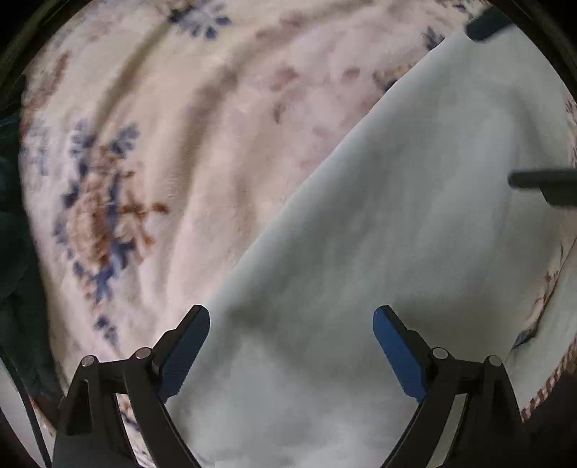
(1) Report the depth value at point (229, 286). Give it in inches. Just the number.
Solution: 6.0
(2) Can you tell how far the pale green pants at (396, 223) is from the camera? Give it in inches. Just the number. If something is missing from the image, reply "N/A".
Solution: 5.2
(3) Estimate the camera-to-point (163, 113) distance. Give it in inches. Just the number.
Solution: 5.8
